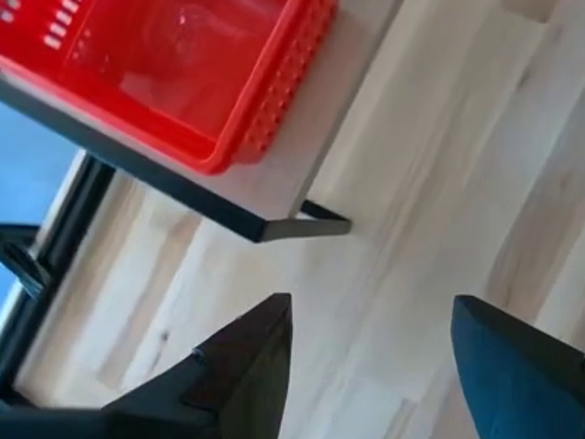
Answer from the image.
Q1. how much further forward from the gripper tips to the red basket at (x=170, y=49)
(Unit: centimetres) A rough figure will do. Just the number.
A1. 17

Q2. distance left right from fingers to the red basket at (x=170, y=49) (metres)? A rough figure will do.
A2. left 0.10

